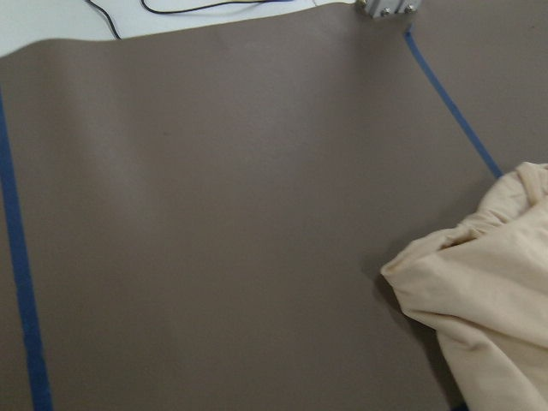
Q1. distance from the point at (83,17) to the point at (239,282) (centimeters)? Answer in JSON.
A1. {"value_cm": 43.6}

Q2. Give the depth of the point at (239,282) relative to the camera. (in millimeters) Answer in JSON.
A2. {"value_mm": 289}

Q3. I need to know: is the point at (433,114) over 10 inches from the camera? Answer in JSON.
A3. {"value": true}

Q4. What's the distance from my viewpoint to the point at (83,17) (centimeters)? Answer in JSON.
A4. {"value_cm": 51.4}

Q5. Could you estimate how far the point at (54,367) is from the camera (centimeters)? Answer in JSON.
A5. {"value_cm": 24.5}

